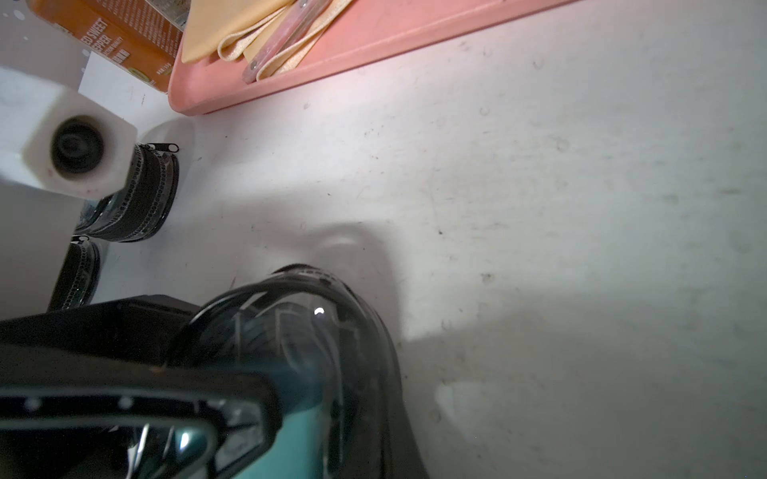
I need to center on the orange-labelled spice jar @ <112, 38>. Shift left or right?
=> It's left for the orange-labelled spice jar @ <112, 38>.
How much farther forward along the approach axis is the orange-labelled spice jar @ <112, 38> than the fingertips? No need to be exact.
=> About 17 cm, forward only.
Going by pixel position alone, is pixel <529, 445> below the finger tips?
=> Yes.
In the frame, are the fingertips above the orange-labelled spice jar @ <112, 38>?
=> No.
